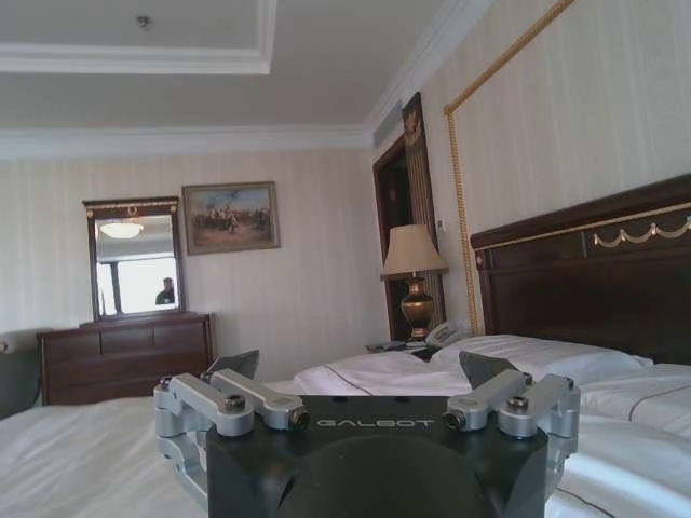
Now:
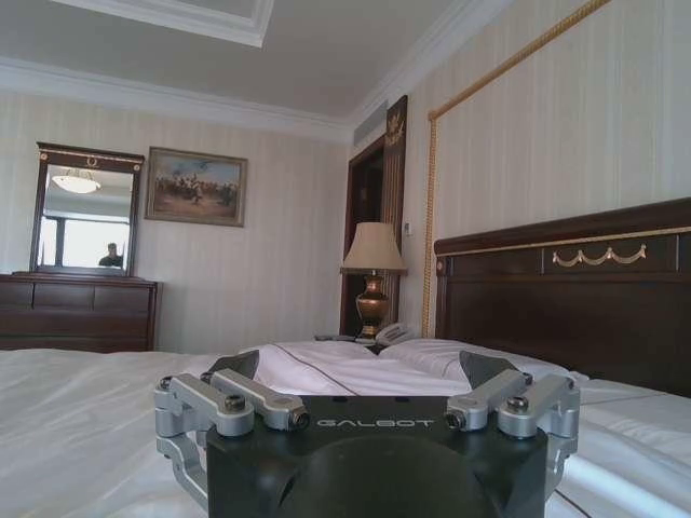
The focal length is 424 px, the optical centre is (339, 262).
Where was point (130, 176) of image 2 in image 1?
[168, 217]
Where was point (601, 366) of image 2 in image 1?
[667, 348]
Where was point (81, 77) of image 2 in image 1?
[111, 133]
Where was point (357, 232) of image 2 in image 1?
[391, 237]
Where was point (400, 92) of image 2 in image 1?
[411, 90]
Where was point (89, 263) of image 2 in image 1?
[148, 302]
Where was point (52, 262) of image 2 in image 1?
[112, 310]
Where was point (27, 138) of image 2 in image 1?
[74, 199]
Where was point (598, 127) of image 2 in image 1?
[621, 99]
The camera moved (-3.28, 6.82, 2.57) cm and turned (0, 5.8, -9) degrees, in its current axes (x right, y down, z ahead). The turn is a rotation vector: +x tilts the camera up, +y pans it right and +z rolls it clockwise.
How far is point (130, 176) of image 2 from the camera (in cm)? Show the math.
Match in image 1: (168, 217)
Lens distortion: small
Corrected for the turn = (168, 217) rotated by (0, -5.8, 9) degrees = (126, 184)
Disparity in y = 184 - 176 = 8 px, too small to triangulate
Estimated depth ≈ 337.2 cm
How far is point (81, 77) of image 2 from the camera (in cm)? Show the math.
Match in image 1: (111, 133)
Lens distortion: small
Corrected for the turn = (111, 133) rotated by (0, -5.8, 9) degrees = (78, 86)
Disparity in y = 86 - 77 = 9 px, too small to triangulate
Estimated depth ≈ 328.3 cm
